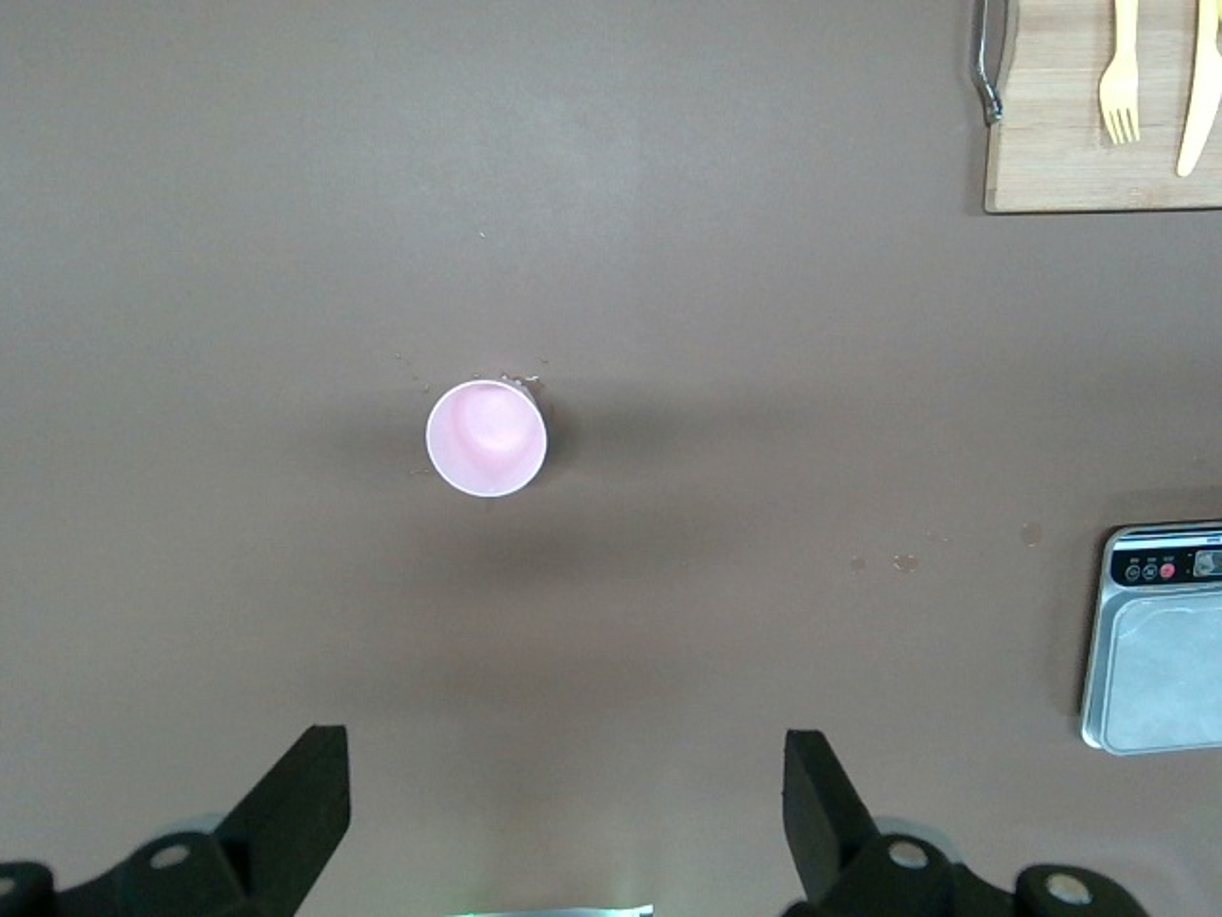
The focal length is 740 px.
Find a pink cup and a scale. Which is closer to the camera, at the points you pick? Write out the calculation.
Pink cup: pixel (485, 434), depth ≈ 52.9 cm
Scale: pixel (1152, 698), depth ≈ 61.0 cm
Compare the depths: 52.9 < 61.0
Closer: pink cup
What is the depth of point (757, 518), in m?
0.585
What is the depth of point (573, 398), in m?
0.552
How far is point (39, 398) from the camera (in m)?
0.526
